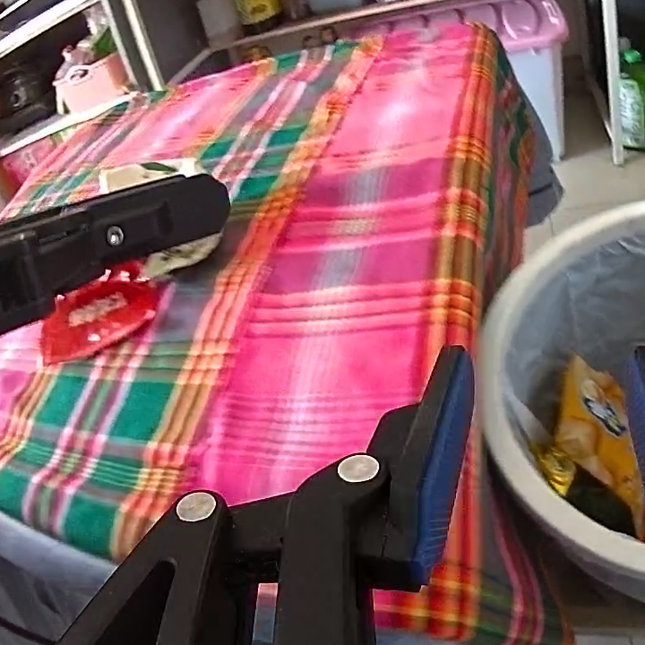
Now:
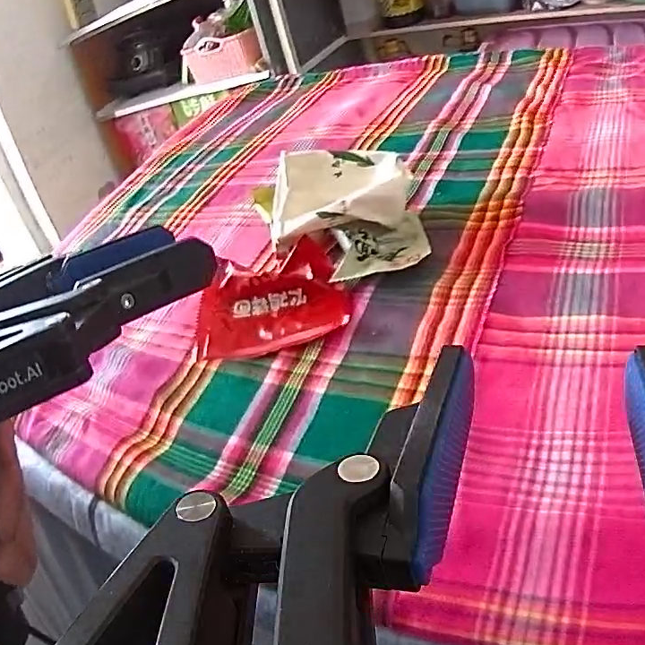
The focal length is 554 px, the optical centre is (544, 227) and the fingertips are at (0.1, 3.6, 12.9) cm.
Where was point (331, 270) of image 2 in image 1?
[140, 272]
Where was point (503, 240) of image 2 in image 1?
[283, 226]
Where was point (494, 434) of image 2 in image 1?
[248, 401]
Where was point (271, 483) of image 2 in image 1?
[91, 463]
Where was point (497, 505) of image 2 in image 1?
[243, 464]
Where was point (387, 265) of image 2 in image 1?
[183, 261]
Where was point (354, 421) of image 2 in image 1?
[150, 402]
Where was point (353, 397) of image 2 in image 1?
[152, 381]
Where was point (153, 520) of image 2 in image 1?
[17, 512]
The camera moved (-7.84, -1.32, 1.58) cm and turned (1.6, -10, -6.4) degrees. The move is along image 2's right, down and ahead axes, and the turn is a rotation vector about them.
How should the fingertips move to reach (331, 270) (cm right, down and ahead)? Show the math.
Match in image 1: (140, 272)
Lens distortion: too large to triangulate
Depth by eye ≈ 29.4 cm
Right of the camera ≈ -11.9 cm
Down from the camera ≈ 2.5 cm
From the fingertips = (right, down, depth) - fingertips = (-11.9, 2.5, 29.4) - (0.1, 3.6, 12.9) = (-12.0, -1.1, 16.5) cm
Between the fingers? no
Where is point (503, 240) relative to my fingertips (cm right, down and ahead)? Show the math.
Match in image 1: (283, 226)
Lens distortion: too large to triangulate
Depth by eye ≈ 31.6 cm
Right of the camera = (x - centre x) × depth / focal length = (503 - 544) × 31.6 / 554 = -2.3 cm
Down from the camera = (y - centre y) × depth / focal length = (240 - 227) × 31.6 / 554 = 0.7 cm
From the fingertips = (right, down, depth) - fingertips = (-2.3, 0.7, 31.6) - (0.1, 3.6, 12.9) = (-2.4, -2.9, 18.7) cm
Between the fingers? no
